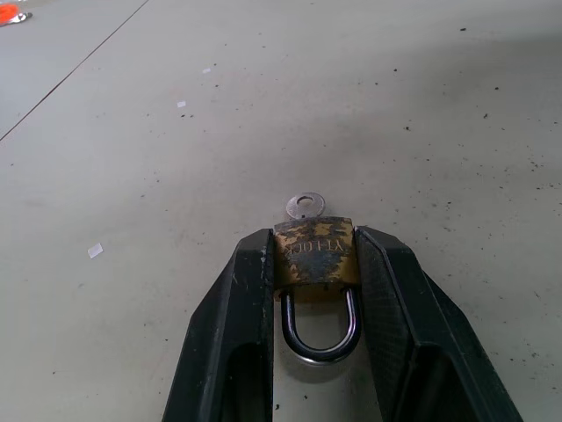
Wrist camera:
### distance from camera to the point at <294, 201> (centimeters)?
Its depth is about 12.5 centimeters.

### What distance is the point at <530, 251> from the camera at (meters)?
Maybe 0.103 meters.

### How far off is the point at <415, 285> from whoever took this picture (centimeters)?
About 6.7 centimeters from the camera.

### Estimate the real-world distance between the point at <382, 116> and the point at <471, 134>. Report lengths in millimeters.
Close to 36 millimeters.

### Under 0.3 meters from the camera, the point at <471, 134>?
yep

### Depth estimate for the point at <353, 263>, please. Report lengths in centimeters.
8.8 centimeters.

